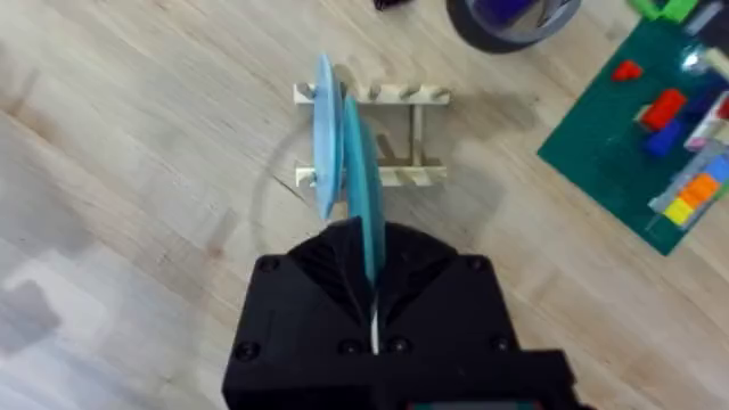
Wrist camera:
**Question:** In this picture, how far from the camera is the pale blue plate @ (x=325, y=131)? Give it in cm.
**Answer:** 26.7 centimeters.

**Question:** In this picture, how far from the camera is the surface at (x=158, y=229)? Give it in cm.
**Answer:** 35.8 centimeters.

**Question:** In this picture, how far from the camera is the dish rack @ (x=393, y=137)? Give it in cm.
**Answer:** 35.7 centimeters.

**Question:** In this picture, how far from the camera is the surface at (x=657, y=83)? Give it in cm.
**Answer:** 35.8 centimeters.

